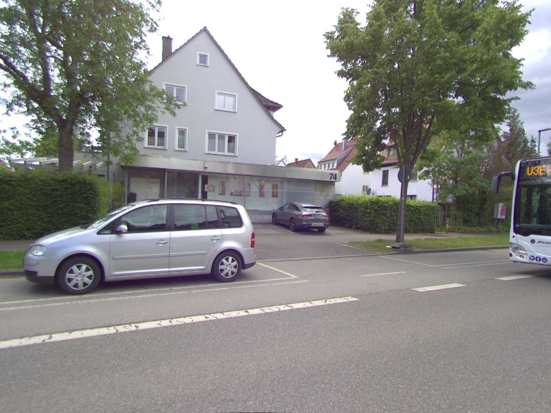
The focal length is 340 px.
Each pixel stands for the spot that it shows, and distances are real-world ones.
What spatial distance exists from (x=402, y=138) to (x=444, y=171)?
43.5ft

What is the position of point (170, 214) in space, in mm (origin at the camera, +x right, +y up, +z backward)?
(-1989, -154, -6317)

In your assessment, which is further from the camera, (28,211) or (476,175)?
(476,175)

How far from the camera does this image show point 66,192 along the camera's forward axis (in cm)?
1125

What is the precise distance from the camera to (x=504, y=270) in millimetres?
9386

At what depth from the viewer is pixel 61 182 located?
1121 cm

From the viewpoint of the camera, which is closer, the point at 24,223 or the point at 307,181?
the point at 24,223

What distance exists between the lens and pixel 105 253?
18.5 ft

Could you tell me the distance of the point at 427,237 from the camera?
16.3 meters

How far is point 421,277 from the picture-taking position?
7930mm

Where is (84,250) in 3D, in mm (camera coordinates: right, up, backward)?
(-3175, -701, -5447)

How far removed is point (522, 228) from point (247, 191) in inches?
564

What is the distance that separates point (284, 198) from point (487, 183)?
13.9m

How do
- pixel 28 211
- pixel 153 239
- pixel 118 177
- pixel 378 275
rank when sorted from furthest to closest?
pixel 118 177
pixel 28 211
pixel 378 275
pixel 153 239

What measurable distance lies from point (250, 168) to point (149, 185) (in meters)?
6.26

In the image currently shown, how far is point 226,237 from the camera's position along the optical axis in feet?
22.5

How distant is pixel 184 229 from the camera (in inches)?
248

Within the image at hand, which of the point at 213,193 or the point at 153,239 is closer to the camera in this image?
the point at 153,239

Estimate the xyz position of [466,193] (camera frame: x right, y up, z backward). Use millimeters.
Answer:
(12502, 830, -23030)

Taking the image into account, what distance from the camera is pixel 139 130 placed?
19972 millimetres

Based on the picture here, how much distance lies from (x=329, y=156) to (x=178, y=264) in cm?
4875

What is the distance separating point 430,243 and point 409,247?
2.13m

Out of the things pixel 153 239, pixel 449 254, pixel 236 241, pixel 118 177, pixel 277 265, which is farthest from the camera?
pixel 118 177
